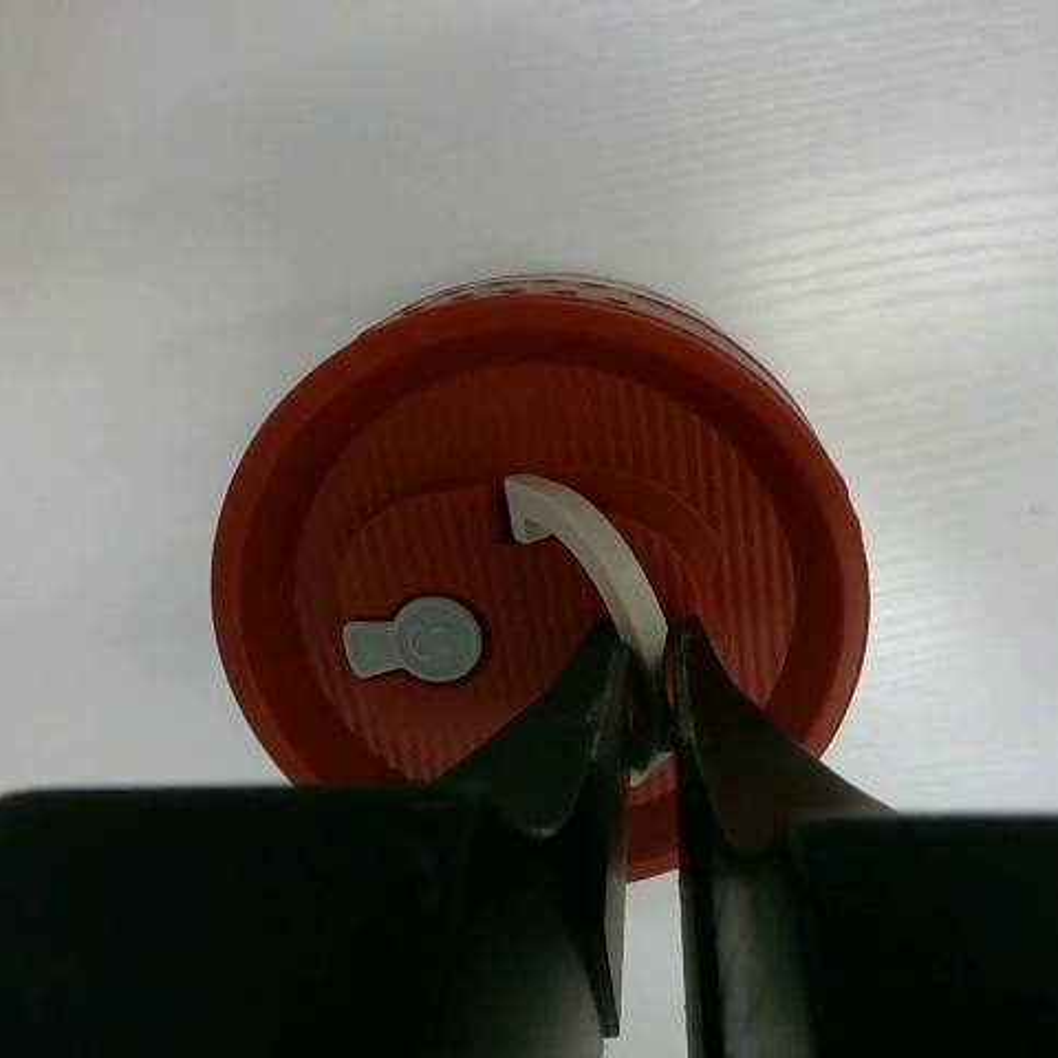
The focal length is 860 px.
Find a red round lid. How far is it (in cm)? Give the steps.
Location: (364, 501)
Opposite edges: (214, 545), (849, 502)
Size in the image = sqrt((849 - 214)^2 + (545 - 502)^2) = 636 px
Actual size ≈ 10.4 cm
Depth = focal length * actual size / size in the image = 860 * 10.4 / 636 = 14.1 cm
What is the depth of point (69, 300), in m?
0.193
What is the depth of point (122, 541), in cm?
21.3
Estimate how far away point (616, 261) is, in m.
0.190
